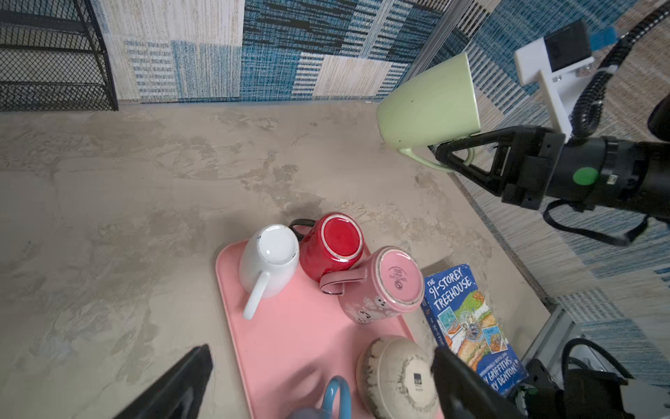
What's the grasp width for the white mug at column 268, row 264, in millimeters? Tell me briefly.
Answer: Around 69 millimeters, I'd say.
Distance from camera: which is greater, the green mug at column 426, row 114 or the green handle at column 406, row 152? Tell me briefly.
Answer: The more distant is the green handle.
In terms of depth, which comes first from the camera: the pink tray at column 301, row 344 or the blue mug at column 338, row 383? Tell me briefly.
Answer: That's the blue mug.
